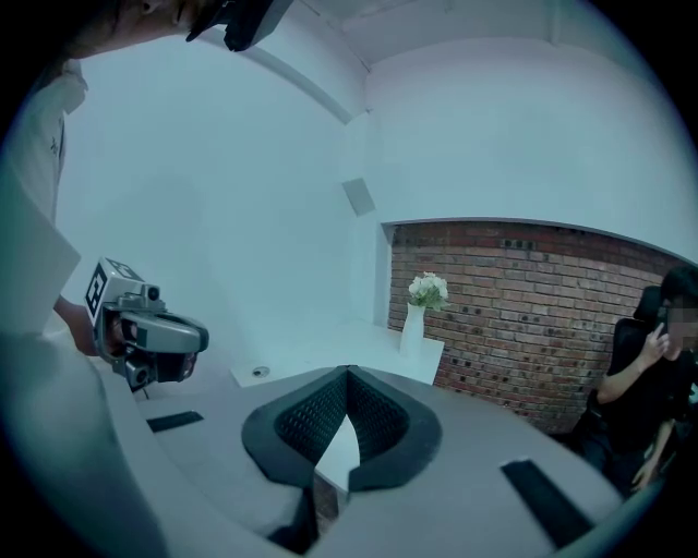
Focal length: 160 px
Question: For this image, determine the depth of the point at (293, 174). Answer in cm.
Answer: 63.7 cm, roughly.

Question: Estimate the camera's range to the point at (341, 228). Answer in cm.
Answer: 90.9 cm, roughly.

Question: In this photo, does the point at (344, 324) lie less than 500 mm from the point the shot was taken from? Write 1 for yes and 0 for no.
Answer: 0

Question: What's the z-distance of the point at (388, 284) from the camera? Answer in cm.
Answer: The camera is 109.8 cm from the point at (388, 284).

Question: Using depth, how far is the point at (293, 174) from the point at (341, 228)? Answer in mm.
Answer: Around 381 mm.

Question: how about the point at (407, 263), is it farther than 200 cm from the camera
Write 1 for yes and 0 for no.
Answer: 0

